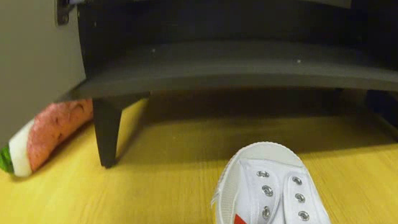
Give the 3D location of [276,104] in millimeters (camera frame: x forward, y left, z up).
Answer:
(419, -144, 18)

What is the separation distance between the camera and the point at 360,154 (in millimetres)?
273

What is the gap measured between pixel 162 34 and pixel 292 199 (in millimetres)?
418

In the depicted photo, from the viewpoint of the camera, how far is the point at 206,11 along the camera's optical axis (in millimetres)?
417

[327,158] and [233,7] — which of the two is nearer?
[327,158]

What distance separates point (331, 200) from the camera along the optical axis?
209mm

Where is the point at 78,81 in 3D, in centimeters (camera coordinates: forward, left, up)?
(21.9, 12.7, 4.0)

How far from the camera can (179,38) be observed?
1.479ft

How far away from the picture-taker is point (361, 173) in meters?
0.239

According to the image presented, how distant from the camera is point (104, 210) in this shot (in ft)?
0.757

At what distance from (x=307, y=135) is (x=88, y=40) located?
33.8 centimetres

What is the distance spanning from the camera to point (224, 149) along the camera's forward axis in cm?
31.2

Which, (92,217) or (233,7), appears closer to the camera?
(92,217)

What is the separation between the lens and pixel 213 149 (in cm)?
31.6

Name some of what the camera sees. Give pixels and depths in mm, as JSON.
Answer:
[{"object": "open shoe cabinet", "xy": [248, 71], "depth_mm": 221}, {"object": "white shoe", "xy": [284, 206], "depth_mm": 139}]

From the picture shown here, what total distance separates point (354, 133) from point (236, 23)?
323 mm

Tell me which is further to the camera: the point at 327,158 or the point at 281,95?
the point at 281,95

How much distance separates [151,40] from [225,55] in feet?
0.749
